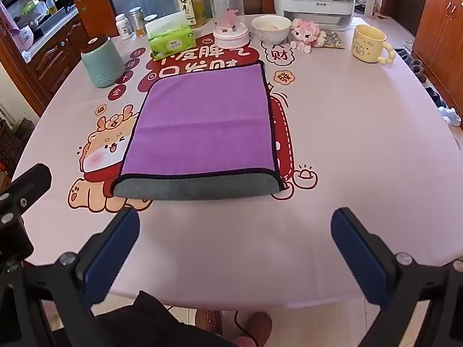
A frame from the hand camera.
Prompt: Estimate how far the yellow mug located at column 368, row 40 lies from the green tissue box located at column 169, row 42 in the physical scene.
1. 0.381 metres
2. 0.792 metres
3. 0.549 metres
Response: 3.

Prompt: Who is nearer to the camera, the green tissue box located at column 169, row 42 or the yellow mug located at column 368, row 40?
1. the yellow mug
2. the green tissue box
Response: 1.

Prompt: I want to know how far the teal jar located at column 104, row 64 is from the white bowl located at column 271, row 29.
1. 0.055 metres
2. 0.480 metres
3. 0.114 metres
4. 0.234 metres
Response: 2.

